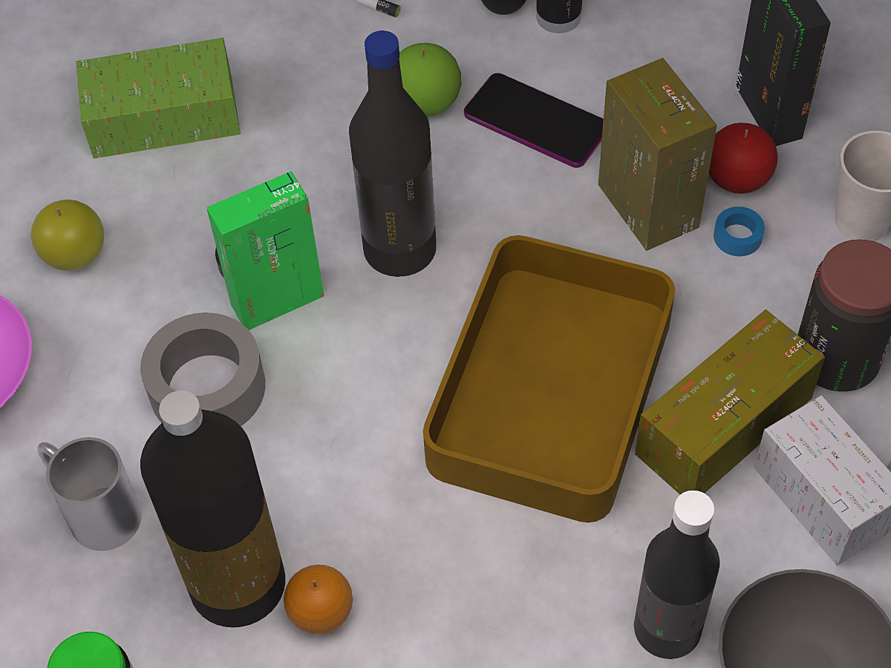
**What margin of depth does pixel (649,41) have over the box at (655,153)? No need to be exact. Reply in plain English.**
The difference in camera distance, pixel (649,41) minus the box at (655,153), is 1 foot.

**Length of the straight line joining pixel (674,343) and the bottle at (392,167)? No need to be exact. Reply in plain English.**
In the real scene, pixel (674,343) and the bottle at (392,167) are separated by 1 foot, point to point.

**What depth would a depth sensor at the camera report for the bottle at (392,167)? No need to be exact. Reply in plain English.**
From where the picture was taken, the bottle at (392,167) is about 5 feet away.

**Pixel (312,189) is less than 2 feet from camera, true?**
No.

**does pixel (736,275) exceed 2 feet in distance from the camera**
Yes.

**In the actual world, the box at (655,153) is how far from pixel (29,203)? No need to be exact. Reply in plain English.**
Measured in 3D, the distance from the box at (655,153) to pixel (29,203) is 2 feet.

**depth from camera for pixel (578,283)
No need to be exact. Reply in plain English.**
Looking through the camera, pixel (578,283) is about 5 feet away.

